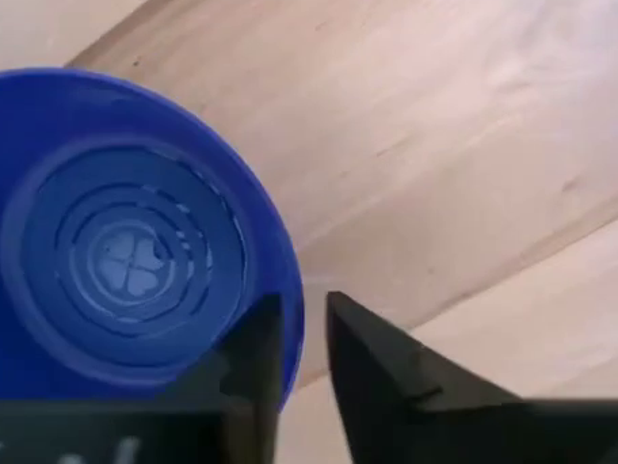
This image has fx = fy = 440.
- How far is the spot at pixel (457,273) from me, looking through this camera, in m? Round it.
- Around 0.16 m.
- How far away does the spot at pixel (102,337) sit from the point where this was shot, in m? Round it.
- 0.14 m or so.
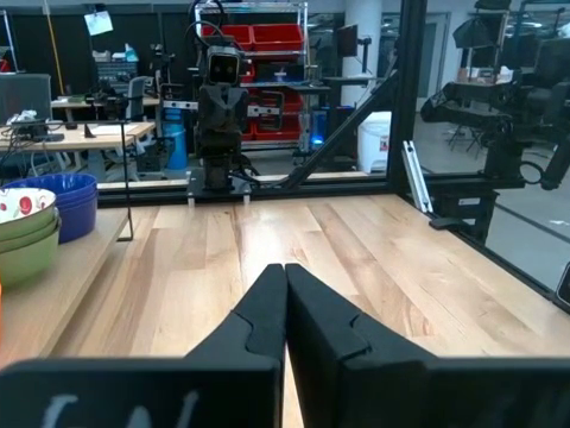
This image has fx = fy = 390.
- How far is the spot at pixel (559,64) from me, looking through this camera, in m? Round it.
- Around 0.66 m.
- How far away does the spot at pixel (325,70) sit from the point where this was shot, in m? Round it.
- 3.75 m or so.
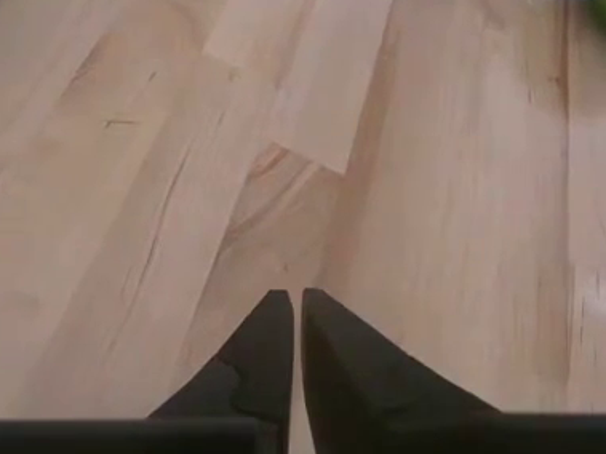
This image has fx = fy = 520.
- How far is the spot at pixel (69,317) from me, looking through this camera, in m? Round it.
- Around 0.19 m.
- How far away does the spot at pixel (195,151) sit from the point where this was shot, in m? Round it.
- 0.24 m or so.
